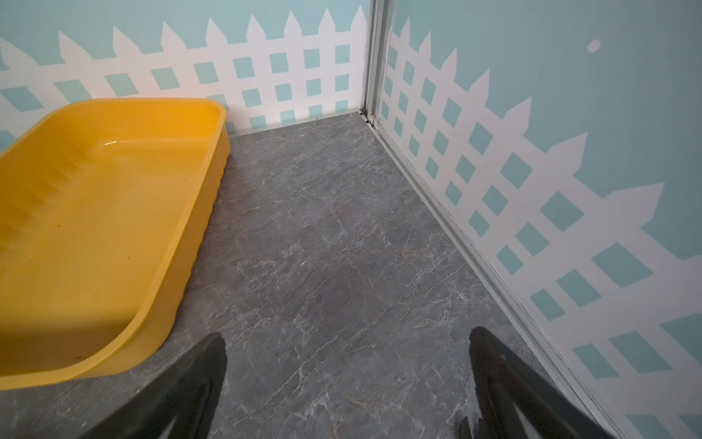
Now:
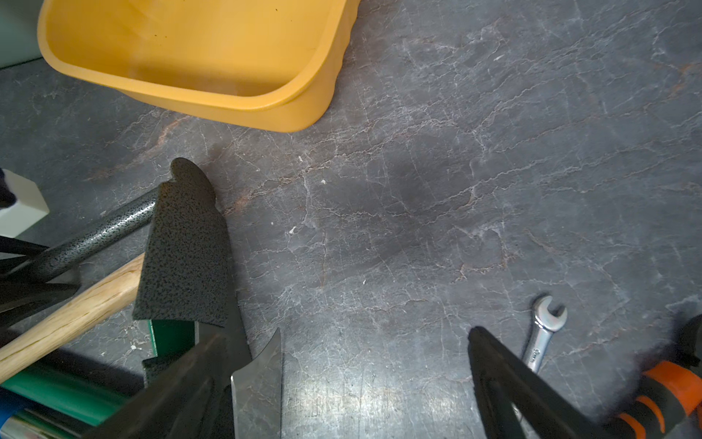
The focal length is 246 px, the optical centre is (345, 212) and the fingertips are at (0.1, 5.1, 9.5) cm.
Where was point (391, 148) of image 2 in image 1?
[230, 354]
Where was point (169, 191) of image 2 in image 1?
out of view
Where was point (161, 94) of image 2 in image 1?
out of view
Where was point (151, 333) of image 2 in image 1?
out of view
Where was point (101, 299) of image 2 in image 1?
out of view
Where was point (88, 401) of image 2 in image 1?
out of view
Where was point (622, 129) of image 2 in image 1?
[383, 294]
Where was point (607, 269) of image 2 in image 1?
[404, 405]
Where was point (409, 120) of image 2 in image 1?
[245, 324]
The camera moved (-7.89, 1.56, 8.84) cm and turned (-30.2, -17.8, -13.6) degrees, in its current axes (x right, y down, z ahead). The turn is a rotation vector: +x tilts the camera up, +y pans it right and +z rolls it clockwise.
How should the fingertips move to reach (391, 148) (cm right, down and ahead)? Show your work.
Match in image 1: (230, 354)
Lens distortion: small
Without the rotation = (230, 354) rotated by (30.2, 17.8, 13.6) degrees = (312, 190)
Parallax in x = 312 - 391 = -79 px
Pixels from centre = 312 - 345 = -33 px
Depth = (focal length * move right - pixels from centre * move ahead) / parallax = (246 * (-7.89) - (-33) * 8.84) / (-79) = (-1940.94 - (-291.72)) / (-79) = -1649.22 / (-79) = 20.9 cm
Right of the camera: about 3.9 cm
Down from the camera: about -5.1 cm
Offset = (right, down, depth) - fingertips = (3.9, -5.1, 20.9) - (0.1, 5.1, 9.5) = (3.8, -10.2, 11.4) cm
Would the fingertips close on that exact spot? no
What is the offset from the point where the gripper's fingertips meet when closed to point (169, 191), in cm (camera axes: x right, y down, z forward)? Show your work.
Match in image 1: out of view, so can't triangulate
Depth by eye: about 18.1 cm
Right of the camera: about -12.9 cm
Down from the camera: about -1.4 cm
Offset = (right, down, depth) - fingertips = (-12.9, -1.4, 18.1) - (0.1, 5.1, 9.5) = (-13.0, -6.5, 8.6) cm
Would the fingertips close on that exact spot? no
